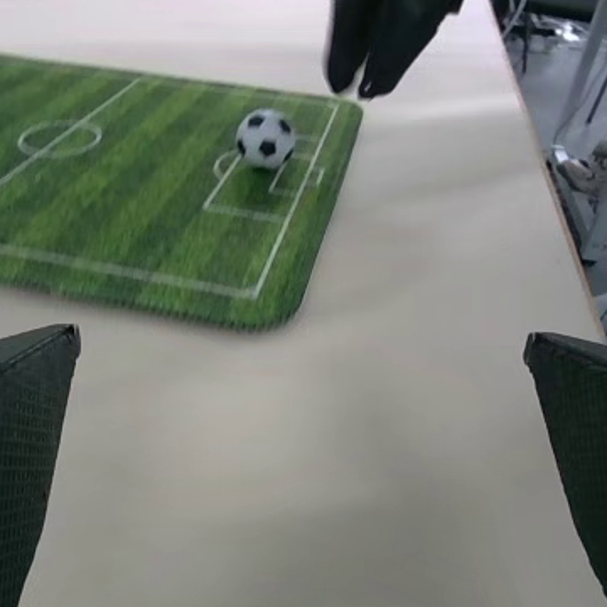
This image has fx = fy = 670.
**What does the soccer ball measure across? Answer in a sentence.**
Side to side, the width of the soccer ball is about 0.022 m.

**The soccer ball — depth? Answer in a sentence.**
Seen from the camera, the soccer ball lies at a depth of 0.244 m.

